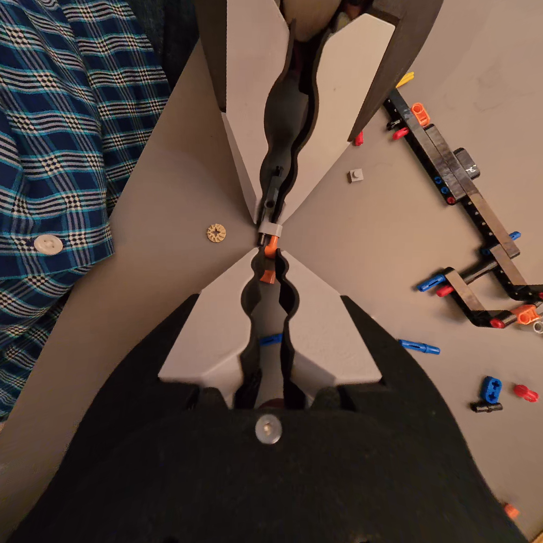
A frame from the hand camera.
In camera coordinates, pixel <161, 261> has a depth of 158 millimeters.
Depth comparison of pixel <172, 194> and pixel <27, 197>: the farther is pixel <172, 194>.
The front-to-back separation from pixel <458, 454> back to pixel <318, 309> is 38 millimeters.
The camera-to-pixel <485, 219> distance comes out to 146 millimeters.
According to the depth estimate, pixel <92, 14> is 164 millimeters from the camera.
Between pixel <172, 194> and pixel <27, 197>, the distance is 73 millimeters.
